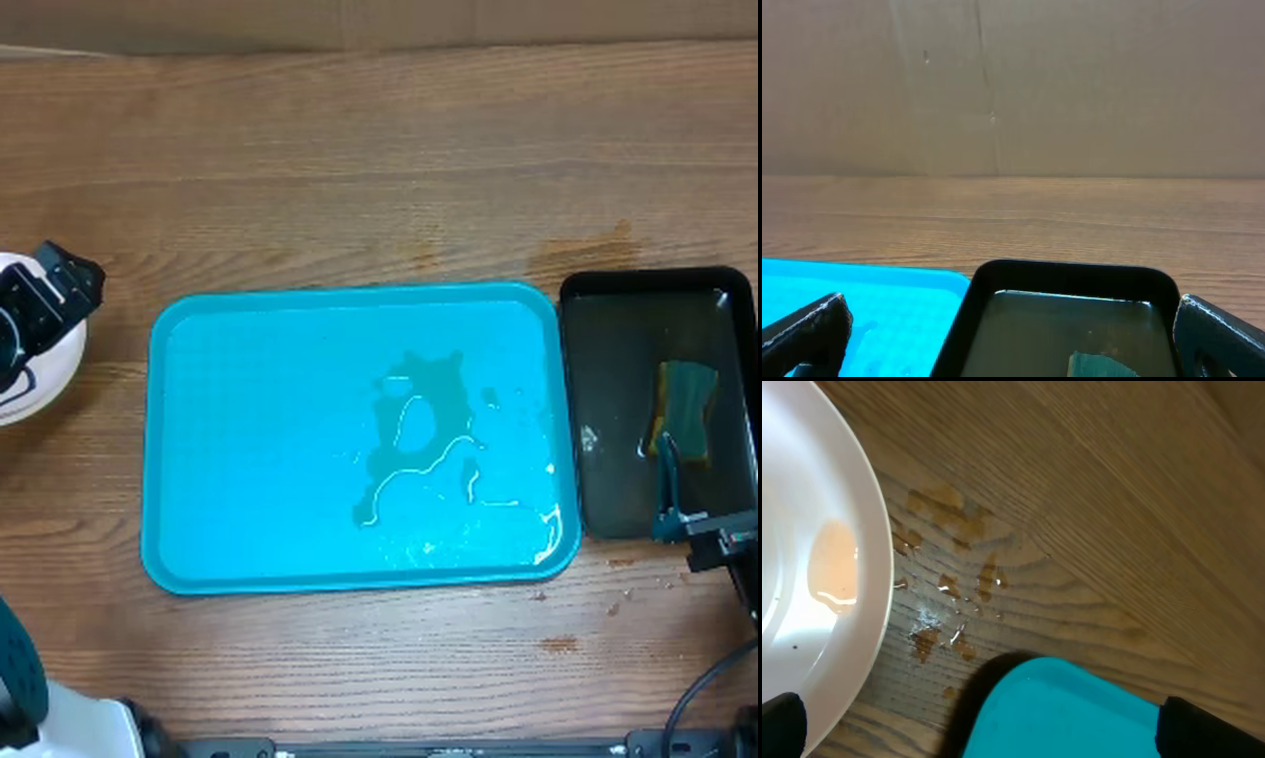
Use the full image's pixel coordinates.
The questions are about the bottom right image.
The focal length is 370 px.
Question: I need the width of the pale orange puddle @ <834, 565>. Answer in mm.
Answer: 20 millimetres

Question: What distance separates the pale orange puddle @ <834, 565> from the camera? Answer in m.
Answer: 0.163 metres

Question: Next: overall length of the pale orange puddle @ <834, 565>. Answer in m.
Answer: 0.040 metres

